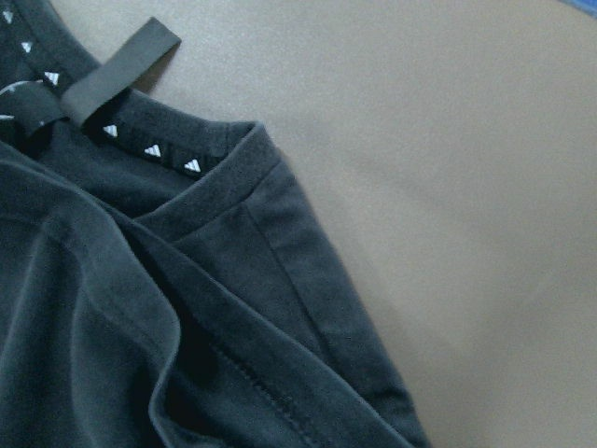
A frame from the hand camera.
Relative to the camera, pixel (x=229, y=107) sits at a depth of 17.6 cm.
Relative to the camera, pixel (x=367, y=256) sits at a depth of 16.1 cm.
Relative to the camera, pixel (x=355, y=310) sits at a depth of 15.2 cm.
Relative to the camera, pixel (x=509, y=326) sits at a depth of 15.2 cm.
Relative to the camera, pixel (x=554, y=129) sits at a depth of 15.8 cm.
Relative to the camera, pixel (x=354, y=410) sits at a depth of 14.1 cm.
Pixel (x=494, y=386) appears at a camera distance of 15.0 cm.
